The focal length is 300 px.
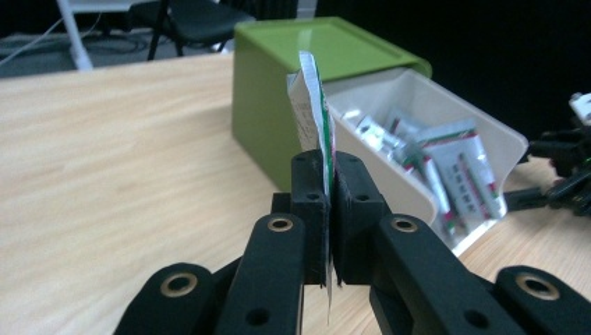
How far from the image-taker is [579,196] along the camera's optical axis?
29.6 cm

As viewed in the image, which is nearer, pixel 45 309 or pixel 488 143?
pixel 45 309

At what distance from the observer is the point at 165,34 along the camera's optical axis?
1.00 meters

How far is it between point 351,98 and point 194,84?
26.0 centimetres

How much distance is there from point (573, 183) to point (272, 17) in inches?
55.37

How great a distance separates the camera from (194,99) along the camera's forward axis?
0.41m

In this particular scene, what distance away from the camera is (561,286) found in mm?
56

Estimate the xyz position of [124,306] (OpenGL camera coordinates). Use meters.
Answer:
(-0.119, -0.097, -0.210)

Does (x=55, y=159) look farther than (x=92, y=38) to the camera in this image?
No

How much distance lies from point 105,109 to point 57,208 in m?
0.15

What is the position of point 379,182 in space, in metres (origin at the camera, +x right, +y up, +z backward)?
(0.056, -0.009, -0.200)

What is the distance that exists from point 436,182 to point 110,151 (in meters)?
0.32

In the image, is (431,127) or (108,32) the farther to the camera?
(108,32)

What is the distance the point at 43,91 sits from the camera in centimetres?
37.1

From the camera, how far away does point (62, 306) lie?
20.4 cm

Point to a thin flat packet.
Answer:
(312, 116)

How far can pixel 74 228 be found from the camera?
246 millimetres

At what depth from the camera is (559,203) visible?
303 mm
